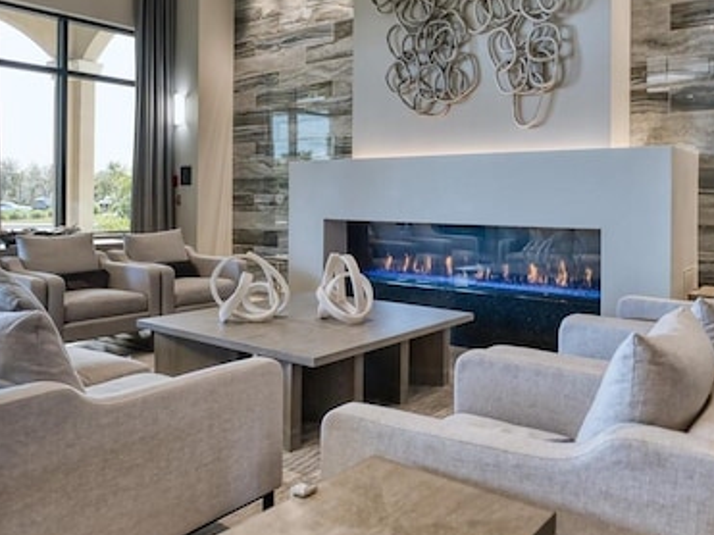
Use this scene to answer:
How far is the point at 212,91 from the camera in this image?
7.09 meters

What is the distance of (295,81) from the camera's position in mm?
6624

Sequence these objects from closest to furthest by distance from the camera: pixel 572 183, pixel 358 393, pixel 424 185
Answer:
pixel 358 393 < pixel 572 183 < pixel 424 185

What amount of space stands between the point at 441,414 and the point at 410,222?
6.98 ft

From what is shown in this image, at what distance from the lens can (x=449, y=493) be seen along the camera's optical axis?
143 centimetres

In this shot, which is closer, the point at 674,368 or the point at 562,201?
the point at 674,368

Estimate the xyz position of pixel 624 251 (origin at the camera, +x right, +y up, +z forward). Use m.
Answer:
(1.74, 0.11, 4.01)

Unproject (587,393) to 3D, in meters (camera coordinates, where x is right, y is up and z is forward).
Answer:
(0.78, -0.42, 2.14)

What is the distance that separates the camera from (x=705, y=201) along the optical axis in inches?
165

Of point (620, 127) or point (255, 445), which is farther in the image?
point (620, 127)

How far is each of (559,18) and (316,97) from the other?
2846 millimetres

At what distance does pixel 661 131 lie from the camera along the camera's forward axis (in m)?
4.33

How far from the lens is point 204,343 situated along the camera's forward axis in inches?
133

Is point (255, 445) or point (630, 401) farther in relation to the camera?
point (255, 445)

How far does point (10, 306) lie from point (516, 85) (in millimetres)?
3584

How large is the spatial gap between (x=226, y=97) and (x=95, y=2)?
5.29 ft

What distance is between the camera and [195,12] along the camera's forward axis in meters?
6.92

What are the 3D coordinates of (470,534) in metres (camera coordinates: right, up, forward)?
(0.22, -0.50, 1.26)

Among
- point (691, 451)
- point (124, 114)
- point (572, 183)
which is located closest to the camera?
point (691, 451)

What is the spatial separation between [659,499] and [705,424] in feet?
0.80

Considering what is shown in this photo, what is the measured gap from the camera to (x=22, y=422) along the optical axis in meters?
1.70

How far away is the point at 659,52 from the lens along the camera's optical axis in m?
4.27

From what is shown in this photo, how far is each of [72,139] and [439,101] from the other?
3898 mm
